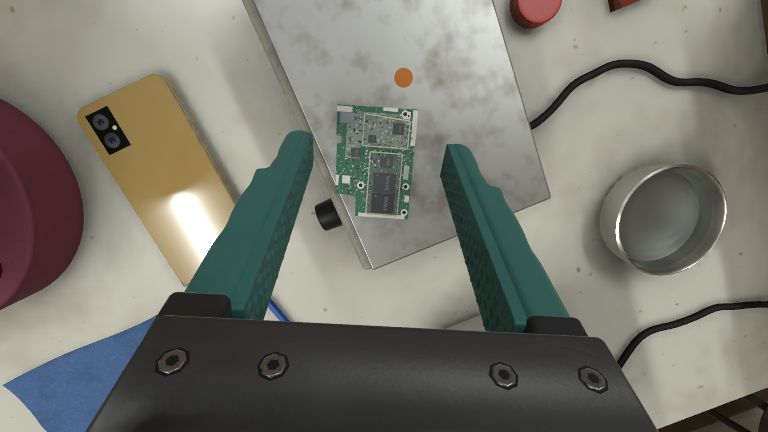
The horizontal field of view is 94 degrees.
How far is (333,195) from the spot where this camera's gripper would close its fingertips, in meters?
0.062

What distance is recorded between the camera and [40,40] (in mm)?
252

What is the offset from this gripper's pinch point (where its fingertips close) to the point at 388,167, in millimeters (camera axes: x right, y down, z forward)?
(5, 1, 34)

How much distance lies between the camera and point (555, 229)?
30.7cm

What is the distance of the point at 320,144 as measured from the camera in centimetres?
19.7

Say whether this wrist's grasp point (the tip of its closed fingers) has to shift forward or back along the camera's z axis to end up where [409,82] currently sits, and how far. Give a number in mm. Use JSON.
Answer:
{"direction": "forward", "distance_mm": 26}

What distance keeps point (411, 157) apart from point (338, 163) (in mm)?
41

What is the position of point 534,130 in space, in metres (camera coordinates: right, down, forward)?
(0.120, -0.068, 0.286)

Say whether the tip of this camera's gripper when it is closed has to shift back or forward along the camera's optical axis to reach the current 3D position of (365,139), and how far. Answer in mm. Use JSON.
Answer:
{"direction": "forward", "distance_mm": 30}

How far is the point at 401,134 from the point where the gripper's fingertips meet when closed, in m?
0.036

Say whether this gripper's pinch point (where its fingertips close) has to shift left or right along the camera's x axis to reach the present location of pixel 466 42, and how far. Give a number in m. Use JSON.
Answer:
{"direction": "right", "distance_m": 0.046}

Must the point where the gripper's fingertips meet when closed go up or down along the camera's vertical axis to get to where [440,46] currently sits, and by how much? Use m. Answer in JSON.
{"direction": "up", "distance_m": 0.061}

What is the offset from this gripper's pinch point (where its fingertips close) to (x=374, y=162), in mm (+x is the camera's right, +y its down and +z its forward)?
(-3, -1, 33)

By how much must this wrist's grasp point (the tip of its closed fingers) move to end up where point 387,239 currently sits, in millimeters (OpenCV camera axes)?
(4, 42, 45)

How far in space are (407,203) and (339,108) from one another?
0.064m

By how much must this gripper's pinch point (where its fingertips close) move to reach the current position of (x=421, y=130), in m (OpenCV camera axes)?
(0.023, -0.019, 0.032)

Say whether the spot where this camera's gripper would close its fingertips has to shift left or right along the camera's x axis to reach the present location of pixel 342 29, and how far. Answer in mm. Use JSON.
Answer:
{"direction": "left", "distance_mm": 19}

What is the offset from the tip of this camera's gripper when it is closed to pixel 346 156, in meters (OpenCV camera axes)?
(-0.018, -0.004, 0.032)

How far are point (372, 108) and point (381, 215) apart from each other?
5.9cm

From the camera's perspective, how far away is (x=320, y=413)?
51mm
